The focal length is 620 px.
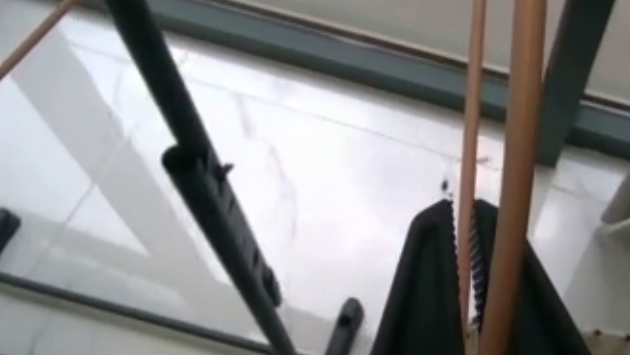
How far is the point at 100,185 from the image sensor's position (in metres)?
1.35

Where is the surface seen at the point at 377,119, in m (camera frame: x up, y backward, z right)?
(0.120, -1.319, 0.135)

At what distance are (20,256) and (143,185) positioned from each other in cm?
27.1

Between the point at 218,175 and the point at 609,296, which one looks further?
the point at 609,296

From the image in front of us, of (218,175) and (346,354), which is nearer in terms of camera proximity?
(218,175)

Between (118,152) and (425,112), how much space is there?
0.65m

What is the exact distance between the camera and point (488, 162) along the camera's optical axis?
49.45 inches

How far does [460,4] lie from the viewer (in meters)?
1.16

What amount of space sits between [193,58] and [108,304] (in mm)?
571

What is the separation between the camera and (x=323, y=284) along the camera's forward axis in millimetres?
1175

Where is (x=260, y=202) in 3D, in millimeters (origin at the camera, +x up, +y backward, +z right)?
(-51, -1276, -104)

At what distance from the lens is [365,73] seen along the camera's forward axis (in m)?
1.32

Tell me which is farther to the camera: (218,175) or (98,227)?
(98,227)

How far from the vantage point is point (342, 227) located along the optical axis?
122.2 centimetres

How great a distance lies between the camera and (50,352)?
1.21 meters

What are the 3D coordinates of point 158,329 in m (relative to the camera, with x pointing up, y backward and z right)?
(-0.285, -1.199, -0.288)

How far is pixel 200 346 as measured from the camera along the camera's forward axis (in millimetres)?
1171

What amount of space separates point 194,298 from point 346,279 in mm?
289

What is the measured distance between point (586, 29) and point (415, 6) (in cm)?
33.8

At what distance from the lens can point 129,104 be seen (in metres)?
1.44

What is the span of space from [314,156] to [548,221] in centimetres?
49.2
